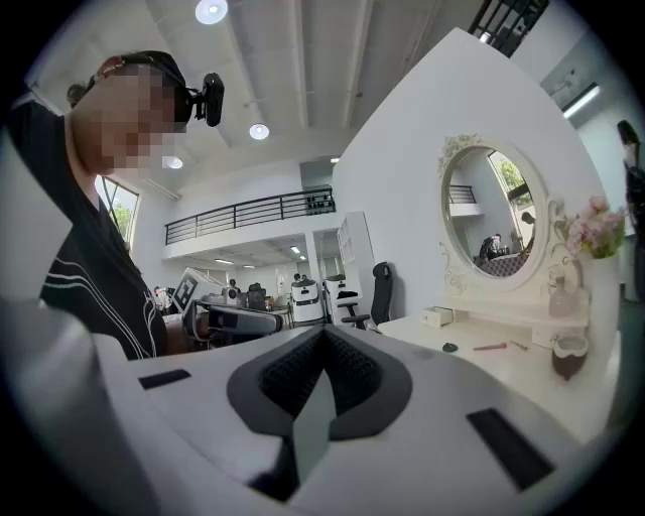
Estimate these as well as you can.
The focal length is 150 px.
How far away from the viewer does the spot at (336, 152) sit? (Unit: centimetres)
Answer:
That's 419.4 cm.
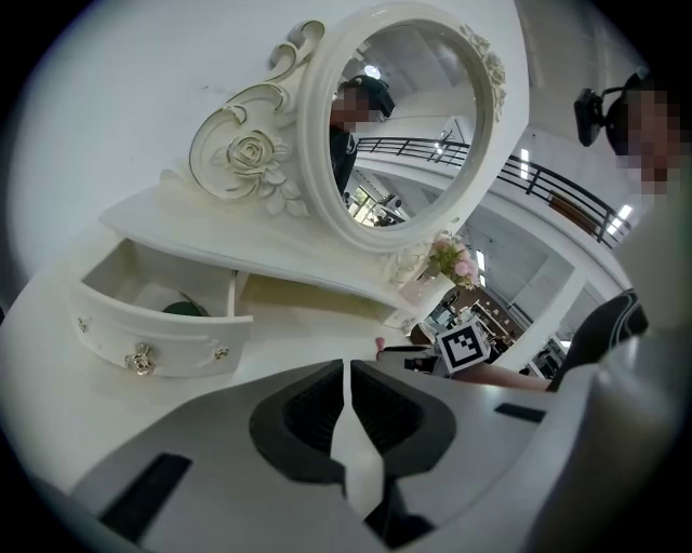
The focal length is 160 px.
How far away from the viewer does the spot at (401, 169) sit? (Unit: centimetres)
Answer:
That's 351.6 cm.
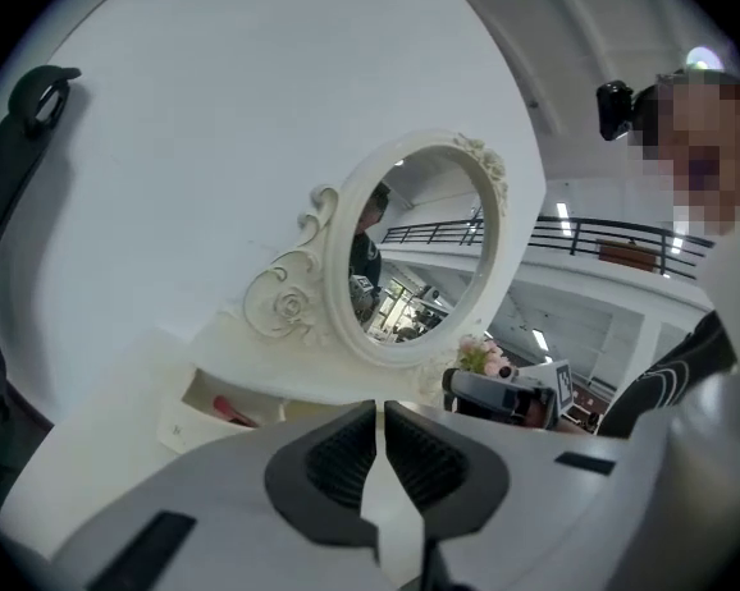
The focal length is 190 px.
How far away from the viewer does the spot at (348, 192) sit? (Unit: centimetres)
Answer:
That's 34.8 cm.
